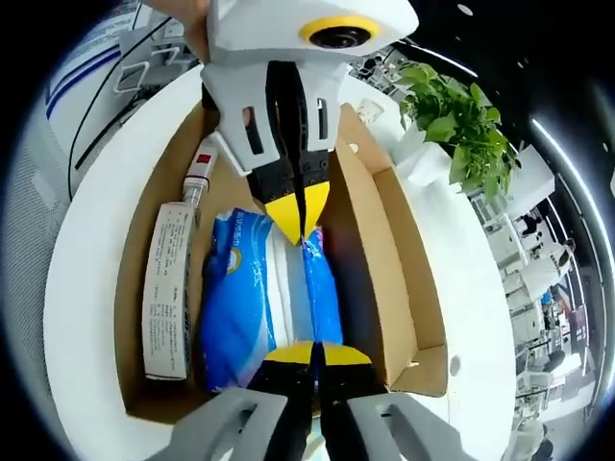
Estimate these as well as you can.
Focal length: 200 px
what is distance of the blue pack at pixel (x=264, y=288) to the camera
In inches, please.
4.7

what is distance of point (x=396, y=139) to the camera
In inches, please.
23.3

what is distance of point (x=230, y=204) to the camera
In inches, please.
8.3

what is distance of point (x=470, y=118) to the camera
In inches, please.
10.3

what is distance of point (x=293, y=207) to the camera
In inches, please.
4.9

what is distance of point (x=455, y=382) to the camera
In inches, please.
9.5

